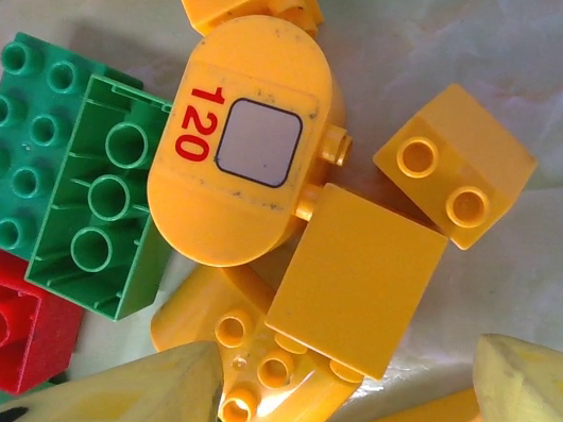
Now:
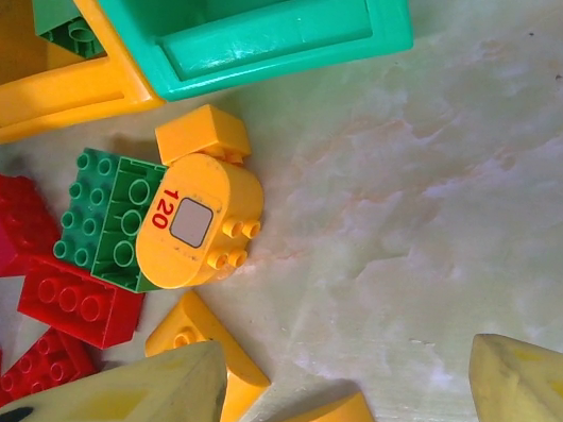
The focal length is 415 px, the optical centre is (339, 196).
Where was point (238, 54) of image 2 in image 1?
out of view
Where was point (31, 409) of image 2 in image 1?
on the gripper
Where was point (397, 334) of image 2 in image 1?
[555, 300]
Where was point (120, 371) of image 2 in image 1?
on the gripper
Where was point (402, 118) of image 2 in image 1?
out of view
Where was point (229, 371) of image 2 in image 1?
[301, 360]
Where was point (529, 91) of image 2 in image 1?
out of view
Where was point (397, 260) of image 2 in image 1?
out of view
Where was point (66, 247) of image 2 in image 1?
out of view
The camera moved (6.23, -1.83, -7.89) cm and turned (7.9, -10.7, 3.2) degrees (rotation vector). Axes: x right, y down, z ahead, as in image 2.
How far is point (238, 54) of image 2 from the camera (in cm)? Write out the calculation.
Same point in image 1: out of view, so can't triangulate
Estimated depth ~ 17.9 cm
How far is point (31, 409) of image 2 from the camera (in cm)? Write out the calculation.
Same point in image 1: it moves with the camera, so can't triangulate
Estimated depth ~ 6.3 cm
